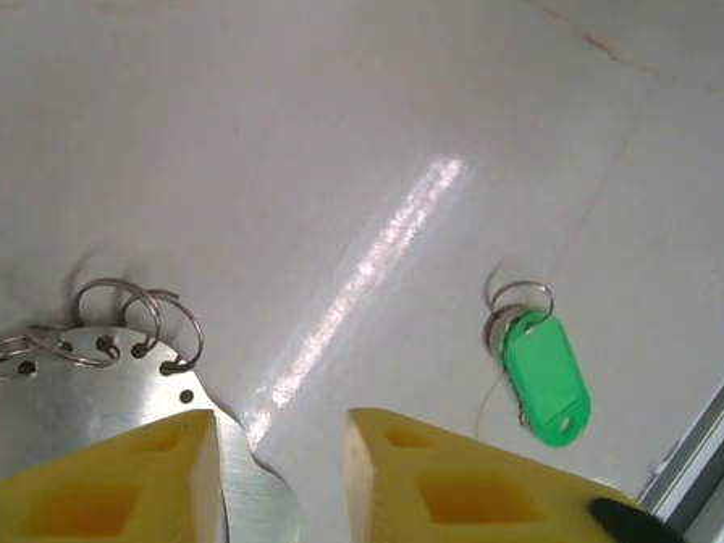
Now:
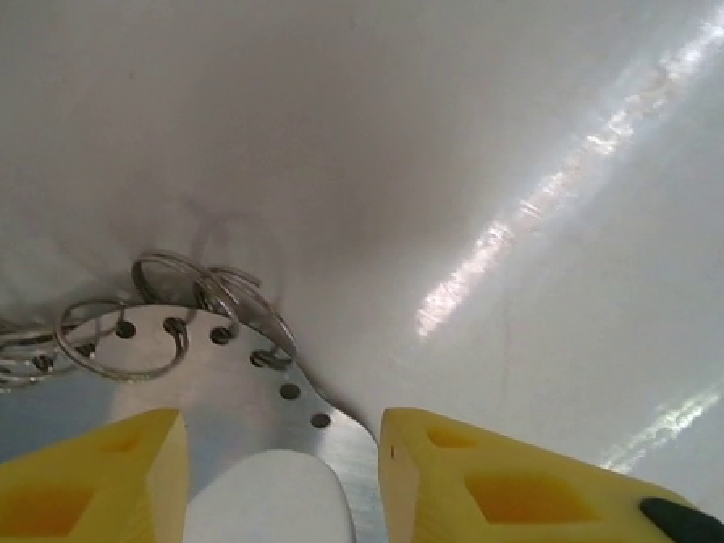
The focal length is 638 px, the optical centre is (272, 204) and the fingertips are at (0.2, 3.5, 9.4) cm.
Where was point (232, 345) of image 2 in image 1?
[146, 358]
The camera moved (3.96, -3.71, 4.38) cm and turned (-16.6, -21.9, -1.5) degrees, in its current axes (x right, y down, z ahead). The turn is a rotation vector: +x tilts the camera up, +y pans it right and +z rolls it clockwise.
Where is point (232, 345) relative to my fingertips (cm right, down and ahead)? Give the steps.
In image 1: (146, 358)
Lens distortion: small
Without the rotation = (146, 358) rotated by (16.6, 21.9, 1.5) degrees = (393, 168)
Parallax in y = 168 - 345 = -177 px
Pixels from centre = 168 - 204 = -36 px
Depth = (focal length * move down - pixels from centre * move ahead) / parallax = (638 * (-3.71) - (-36) * 4.38) / (-177) = (-2366.98 - (-157.68)) / (-177) = -2209.3 / (-177) = 12.5 cm
Right of the camera = (x - centre x) * depth / focal length = (232 - 272) * 12.5 / 638 = -0.8 cm
Down from the camera = (y - centre y) * depth / focal length = (345 - 204) * 12.5 / 638 = 2.8 cm
From the fingertips = (right, down, depth) - fingertips = (-0.8, 2.8, 12.5) - (0.2, 3.5, 9.4) = (-1.0, -0.7, 3.1) cm
Between the fingers? no
